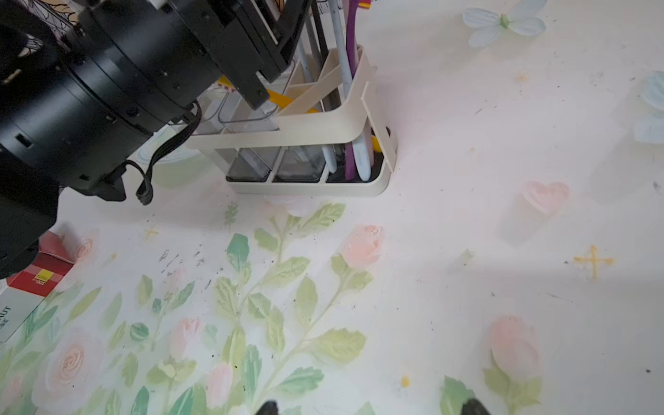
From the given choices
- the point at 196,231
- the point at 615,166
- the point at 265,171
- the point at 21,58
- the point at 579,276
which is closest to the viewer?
the point at 21,58

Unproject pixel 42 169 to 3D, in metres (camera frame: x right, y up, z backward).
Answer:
(-0.150, 0.018, -0.189)

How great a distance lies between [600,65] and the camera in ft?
1.023

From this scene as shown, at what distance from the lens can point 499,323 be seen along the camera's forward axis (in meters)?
0.237

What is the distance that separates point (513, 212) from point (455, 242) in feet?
0.192

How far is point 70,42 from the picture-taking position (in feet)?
0.602

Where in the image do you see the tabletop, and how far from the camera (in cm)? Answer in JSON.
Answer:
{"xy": [564, 278], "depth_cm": 23.2}

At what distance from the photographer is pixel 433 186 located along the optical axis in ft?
1.067

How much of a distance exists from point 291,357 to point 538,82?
1.217ft

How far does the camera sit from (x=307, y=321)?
1.021 ft

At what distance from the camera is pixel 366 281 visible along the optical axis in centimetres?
30.4

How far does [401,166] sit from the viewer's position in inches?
14.01

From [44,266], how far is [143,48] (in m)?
0.474

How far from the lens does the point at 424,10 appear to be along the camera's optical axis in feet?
1.570

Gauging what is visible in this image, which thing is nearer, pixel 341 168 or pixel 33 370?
pixel 341 168

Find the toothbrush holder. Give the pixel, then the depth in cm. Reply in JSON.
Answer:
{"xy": [317, 123], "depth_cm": 28.6}

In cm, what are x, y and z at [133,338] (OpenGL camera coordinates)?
(-23.1, -14.6, -39.9)

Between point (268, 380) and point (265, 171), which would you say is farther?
point (265, 171)

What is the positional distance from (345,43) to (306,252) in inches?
7.61
